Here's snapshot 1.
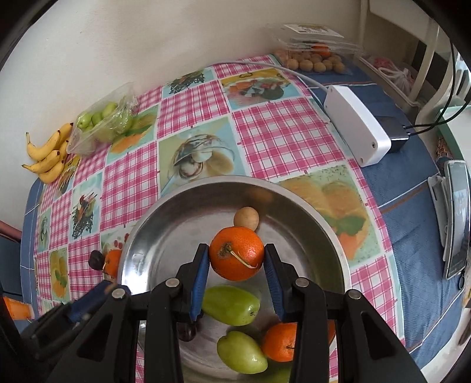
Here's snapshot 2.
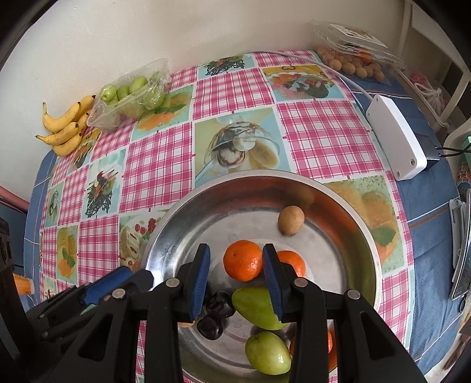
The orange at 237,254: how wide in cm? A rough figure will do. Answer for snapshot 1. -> approximately 3cm
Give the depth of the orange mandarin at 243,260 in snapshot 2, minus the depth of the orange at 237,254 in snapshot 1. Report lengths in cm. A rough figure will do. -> 4cm
